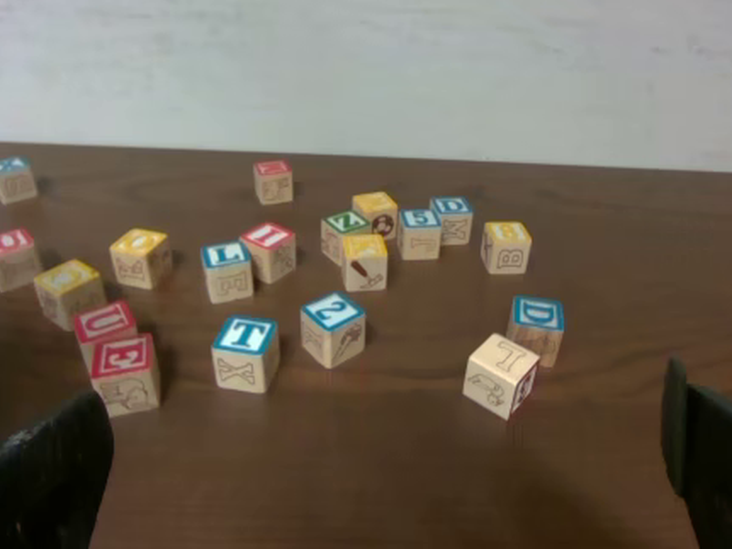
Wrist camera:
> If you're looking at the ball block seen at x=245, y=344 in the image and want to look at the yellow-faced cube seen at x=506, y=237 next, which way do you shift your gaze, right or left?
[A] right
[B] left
A
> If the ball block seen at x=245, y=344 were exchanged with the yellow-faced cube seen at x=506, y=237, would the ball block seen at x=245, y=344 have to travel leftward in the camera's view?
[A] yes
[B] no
B
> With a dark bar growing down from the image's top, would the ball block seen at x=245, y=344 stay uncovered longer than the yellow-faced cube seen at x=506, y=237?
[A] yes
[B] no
A
